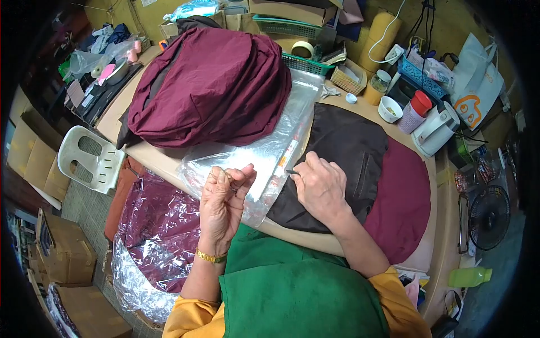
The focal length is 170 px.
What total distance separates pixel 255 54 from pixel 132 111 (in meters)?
0.357

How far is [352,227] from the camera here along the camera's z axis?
0.262m

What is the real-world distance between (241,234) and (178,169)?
0.795 feet

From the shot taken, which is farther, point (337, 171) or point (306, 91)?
point (306, 91)

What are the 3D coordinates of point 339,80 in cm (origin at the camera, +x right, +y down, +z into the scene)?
(26.4, -33.3, 53.0)

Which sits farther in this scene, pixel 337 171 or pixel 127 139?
pixel 127 139

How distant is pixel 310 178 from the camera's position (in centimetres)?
26.0

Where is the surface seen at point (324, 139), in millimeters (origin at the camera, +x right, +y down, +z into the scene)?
(146, -84, 426)

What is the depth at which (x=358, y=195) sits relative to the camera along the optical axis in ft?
1.312

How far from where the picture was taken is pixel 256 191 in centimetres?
41.3

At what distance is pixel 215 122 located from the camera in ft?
1.145

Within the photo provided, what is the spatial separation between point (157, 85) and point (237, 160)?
1.022 feet

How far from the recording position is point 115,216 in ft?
1.572

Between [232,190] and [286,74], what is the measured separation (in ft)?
1.447

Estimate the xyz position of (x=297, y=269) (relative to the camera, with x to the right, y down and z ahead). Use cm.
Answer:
(5.0, 16.4, 25.4)

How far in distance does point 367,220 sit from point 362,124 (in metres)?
0.280

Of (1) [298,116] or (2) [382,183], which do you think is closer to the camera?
(2) [382,183]

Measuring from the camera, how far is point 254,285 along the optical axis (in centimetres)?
21.8

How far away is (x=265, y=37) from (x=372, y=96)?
17.13 inches

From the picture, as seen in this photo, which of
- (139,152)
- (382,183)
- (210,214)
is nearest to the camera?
(210,214)

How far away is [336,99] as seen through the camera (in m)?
0.535

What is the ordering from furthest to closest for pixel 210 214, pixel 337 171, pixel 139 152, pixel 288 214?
pixel 139 152, pixel 288 214, pixel 337 171, pixel 210 214

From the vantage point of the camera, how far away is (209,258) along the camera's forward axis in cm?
24.9
